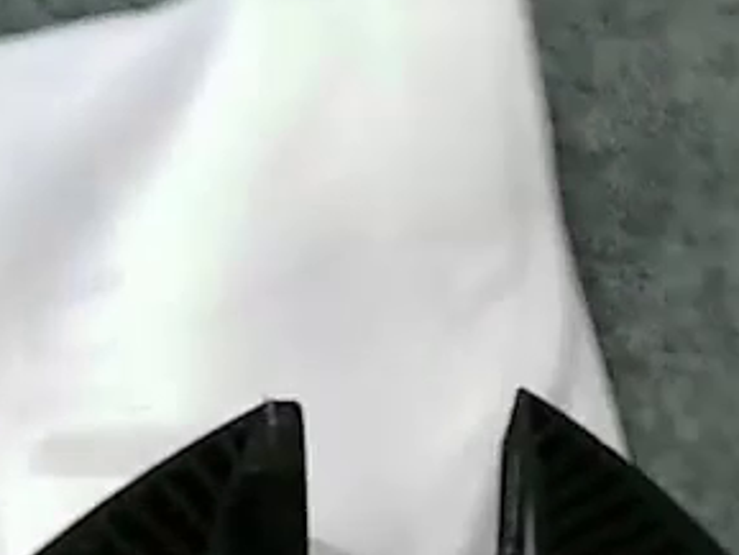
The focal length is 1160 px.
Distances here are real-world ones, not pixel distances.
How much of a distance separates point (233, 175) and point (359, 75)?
0.03 m

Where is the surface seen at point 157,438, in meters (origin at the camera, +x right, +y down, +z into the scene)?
(-0.034, 0.026, 0.188)

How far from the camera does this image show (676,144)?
0.21 metres

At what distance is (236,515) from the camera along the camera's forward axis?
0.12 metres

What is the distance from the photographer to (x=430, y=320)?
0.652 feet

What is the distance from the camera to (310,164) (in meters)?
0.20

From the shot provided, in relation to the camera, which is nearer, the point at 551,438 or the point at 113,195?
the point at 551,438

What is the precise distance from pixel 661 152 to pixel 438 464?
6.8 centimetres

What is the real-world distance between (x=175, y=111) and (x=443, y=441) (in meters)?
0.07

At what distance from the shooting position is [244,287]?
193 millimetres

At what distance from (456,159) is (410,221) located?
0.01m

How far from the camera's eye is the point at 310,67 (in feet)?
0.65

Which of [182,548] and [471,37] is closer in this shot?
[182,548]

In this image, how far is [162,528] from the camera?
0.11 meters

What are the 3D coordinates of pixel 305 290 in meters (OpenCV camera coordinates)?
(-0.011, 0.002, 0.194)

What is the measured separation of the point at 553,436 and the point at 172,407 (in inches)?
3.25

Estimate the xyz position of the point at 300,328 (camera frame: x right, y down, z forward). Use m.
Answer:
(-0.012, 0.009, 0.193)

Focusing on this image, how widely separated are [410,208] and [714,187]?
0.181 ft

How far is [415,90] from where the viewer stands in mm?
201

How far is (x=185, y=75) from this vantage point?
196 mm

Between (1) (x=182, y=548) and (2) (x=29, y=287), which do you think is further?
(2) (x=29, y=287)
